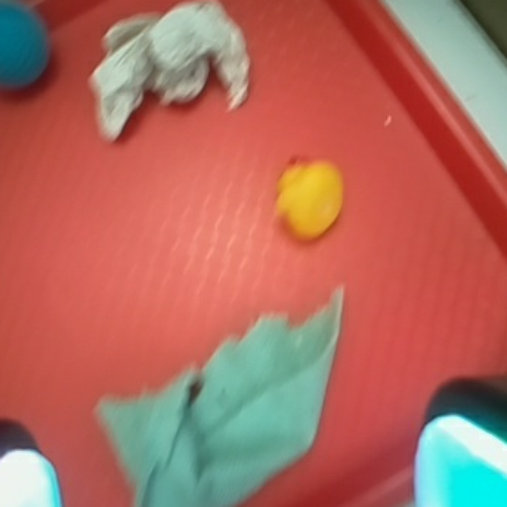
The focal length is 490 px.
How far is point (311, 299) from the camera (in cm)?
22.4
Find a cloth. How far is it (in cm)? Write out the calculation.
Location: (198, 442)
Edge pixels: (212, 354), (274, 474)
Apparent size = √((274 − 212)² + (474 − 354)²) = 135 px
True size ≈ 5.6 cm
Depth = focal length × true size / apparent size = 490 × 5.6 / 135 = 20.3 cm
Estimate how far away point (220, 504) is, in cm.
19.3
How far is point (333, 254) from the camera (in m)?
0.23
